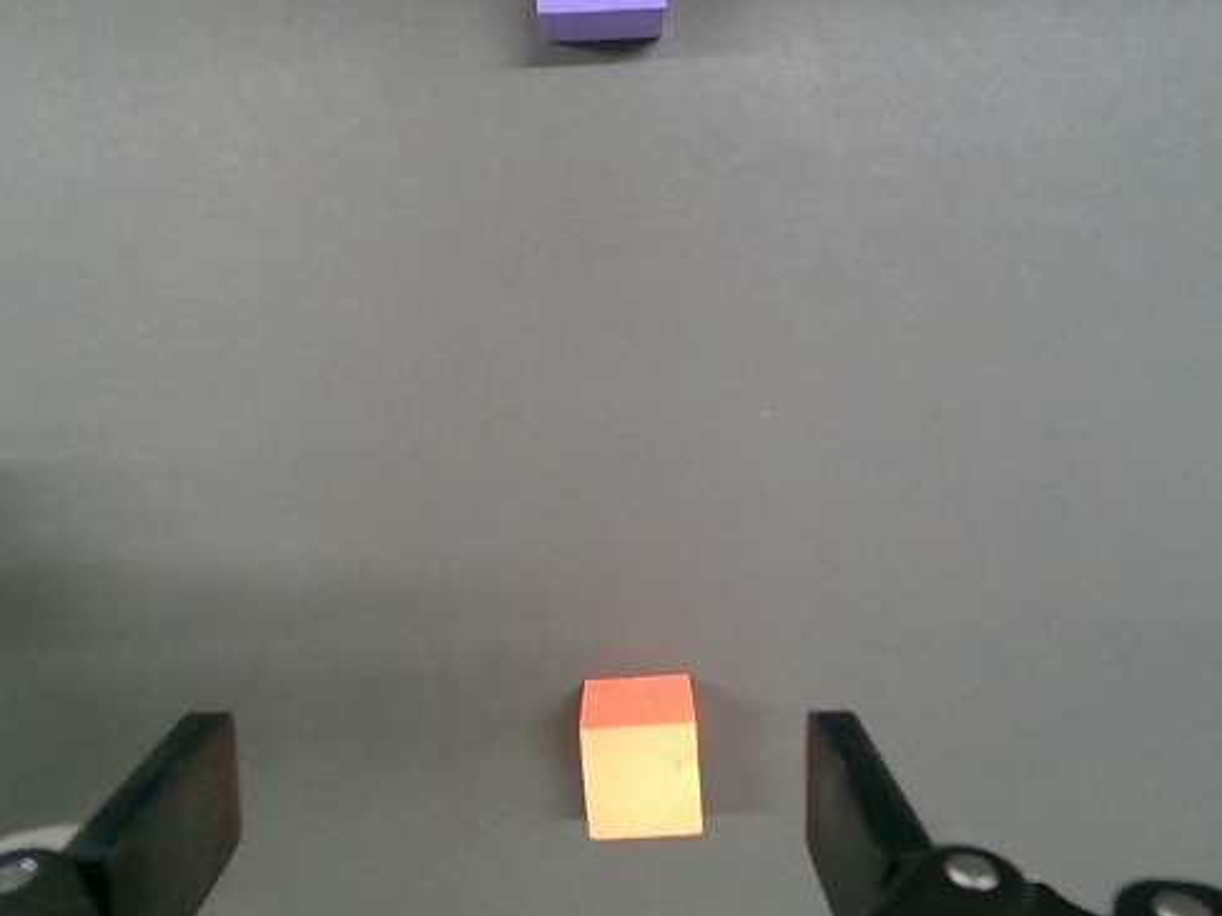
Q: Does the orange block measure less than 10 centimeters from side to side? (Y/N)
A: Y.
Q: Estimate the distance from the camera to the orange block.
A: 50.3 centimeters.
